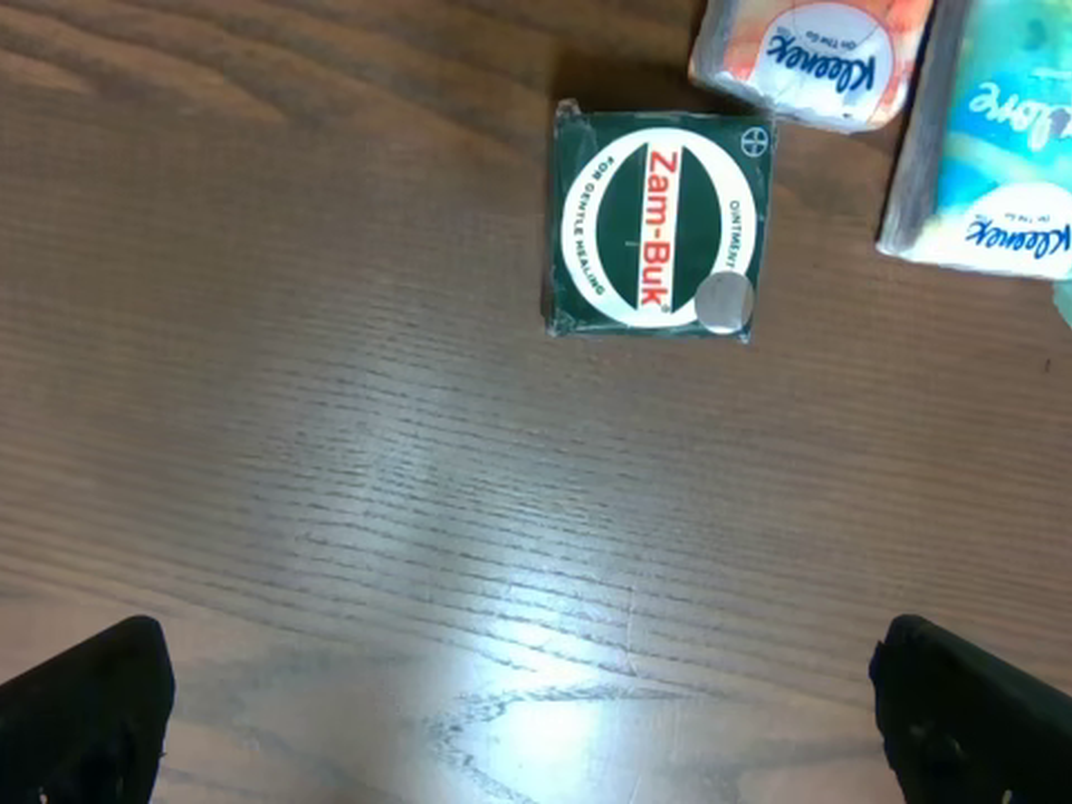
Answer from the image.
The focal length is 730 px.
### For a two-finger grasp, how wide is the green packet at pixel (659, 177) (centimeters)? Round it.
6 cm

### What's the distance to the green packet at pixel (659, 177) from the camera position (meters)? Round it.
0.20 m

